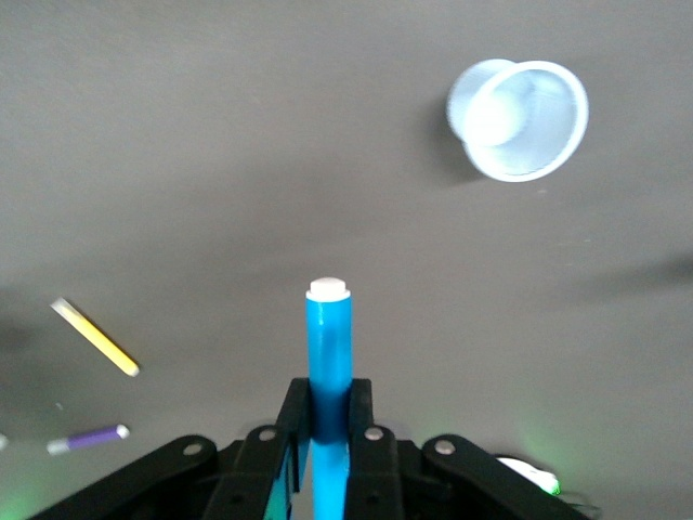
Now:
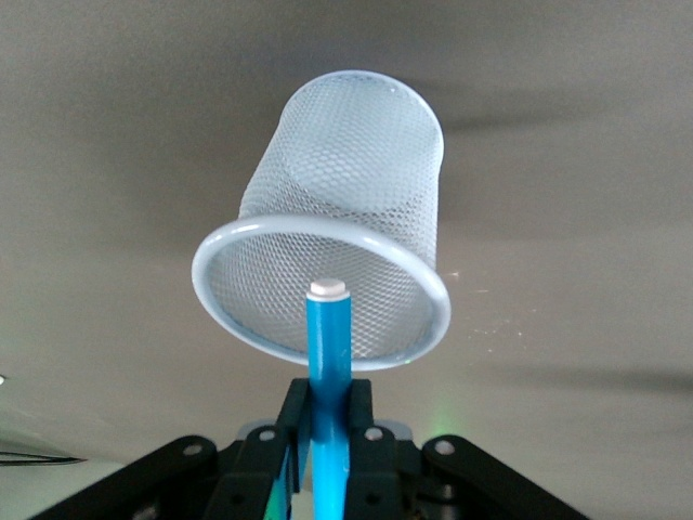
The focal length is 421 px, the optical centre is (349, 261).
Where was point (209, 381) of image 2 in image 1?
hidden
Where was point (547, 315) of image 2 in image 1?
[601, 216]
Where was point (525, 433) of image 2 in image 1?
[606, 369]
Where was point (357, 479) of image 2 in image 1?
on the gripper
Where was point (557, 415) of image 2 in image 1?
[626, 333]
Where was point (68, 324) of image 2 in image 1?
[237, 316]
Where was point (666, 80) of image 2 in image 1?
[628, 43]
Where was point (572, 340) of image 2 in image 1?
[621, 237]
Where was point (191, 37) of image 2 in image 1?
[410, 52]
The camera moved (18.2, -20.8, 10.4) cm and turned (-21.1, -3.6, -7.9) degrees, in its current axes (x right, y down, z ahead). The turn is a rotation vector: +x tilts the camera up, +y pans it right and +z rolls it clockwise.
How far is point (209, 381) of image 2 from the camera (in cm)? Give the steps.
Match in image 1: hidden, so can't triangulate
Estimated depth ≈ 48.2 cm
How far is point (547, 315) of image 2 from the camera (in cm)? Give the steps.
Match in image 1: (601, 216)
Lens distortion: small
Without the rotation = (601, 216) rotated by (21.1, 3.6, 7.9) degrees = (683, 84)
Parallax in y = 84 - 315 = -231 px
Pixels from centre = 84 - 261 = -177 px
Depth = (focal length × move down - pixels from centre × move ahead) / parallax = (421 × (-20.8) - (-177) × 10.4) / (-231) = (-8756.8 - (-1840.8)) / (-231) = -6916 / (-231) = 29.9 cm
